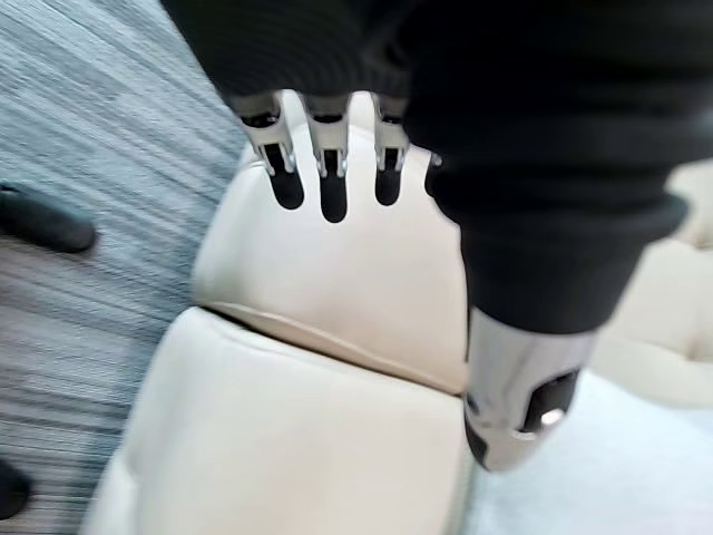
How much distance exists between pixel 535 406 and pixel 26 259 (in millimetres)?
644

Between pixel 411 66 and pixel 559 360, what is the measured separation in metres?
0.07

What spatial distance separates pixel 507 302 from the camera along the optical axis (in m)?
0.07

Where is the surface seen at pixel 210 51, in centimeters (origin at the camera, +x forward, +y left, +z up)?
(7.0, 3.2, 4.6)

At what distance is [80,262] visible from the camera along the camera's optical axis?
50.3 centimetres

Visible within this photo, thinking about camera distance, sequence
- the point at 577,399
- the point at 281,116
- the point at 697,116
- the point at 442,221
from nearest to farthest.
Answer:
the point at 697,116 → the point at 281,116 → the point at 442,221 → the point at 577,399

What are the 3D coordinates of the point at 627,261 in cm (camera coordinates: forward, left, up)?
(6.4, -4.9, 0.3)

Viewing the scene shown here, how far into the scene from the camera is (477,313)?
0.08 meters

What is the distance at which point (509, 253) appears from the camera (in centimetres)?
6.6

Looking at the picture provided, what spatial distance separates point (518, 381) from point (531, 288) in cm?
2.6

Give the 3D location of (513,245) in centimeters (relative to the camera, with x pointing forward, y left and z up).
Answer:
(6.5, -2.8, 0.6)

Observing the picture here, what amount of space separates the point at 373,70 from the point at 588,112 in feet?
0.13

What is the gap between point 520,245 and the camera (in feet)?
0.21

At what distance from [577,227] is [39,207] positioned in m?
0.65

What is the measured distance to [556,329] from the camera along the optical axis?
7.1cm

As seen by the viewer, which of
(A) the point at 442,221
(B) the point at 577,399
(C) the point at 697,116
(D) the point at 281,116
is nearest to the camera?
(C) the point at 697,116

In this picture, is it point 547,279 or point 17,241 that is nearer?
point 547,279

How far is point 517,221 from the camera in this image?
6.1cm

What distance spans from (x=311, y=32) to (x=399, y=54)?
0.054 feet

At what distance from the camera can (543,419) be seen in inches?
3.26

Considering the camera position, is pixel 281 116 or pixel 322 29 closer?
pixel 322 29

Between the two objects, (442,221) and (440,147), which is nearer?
(440,147)

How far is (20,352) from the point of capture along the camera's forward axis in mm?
457
